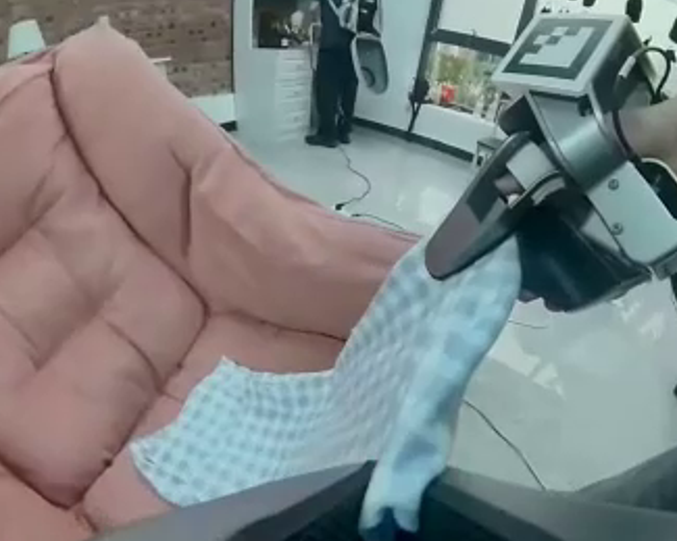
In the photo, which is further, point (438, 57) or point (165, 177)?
point (438, 57)

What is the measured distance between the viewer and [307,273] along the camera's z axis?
16.29 inches

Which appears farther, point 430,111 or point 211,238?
point 430,111

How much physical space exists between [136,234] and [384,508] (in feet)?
1.644

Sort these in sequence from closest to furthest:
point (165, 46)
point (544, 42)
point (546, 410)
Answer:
point (544, 42) → point (546, 410) → point (165, 46)

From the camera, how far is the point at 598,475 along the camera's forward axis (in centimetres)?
64.3

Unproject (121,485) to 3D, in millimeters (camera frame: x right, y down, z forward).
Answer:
(-265, 243, 289)

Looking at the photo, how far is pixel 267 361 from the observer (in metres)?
0.448

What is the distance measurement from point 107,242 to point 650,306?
2324mm

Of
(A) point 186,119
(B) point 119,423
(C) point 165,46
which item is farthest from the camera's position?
(C) point 165,46

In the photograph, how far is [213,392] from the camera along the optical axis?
0.396 metres

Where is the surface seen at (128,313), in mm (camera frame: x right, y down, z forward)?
(-297, 53, 406)

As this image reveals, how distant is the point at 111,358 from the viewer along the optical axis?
0.374 meters

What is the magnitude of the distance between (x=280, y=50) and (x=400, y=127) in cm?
143.5

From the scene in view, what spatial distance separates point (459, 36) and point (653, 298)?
111.50 inches

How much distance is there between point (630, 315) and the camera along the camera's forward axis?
4.060ft

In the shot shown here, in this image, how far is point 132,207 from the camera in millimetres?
429

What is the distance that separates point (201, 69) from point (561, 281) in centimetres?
319.6

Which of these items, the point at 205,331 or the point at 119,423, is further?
the point at 205,331

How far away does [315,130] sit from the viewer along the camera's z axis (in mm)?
2864

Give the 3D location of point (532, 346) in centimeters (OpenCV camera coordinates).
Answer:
(75.8, 29.0, 106.5)

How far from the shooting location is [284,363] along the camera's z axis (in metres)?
0.446

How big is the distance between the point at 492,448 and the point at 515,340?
49.1 cm
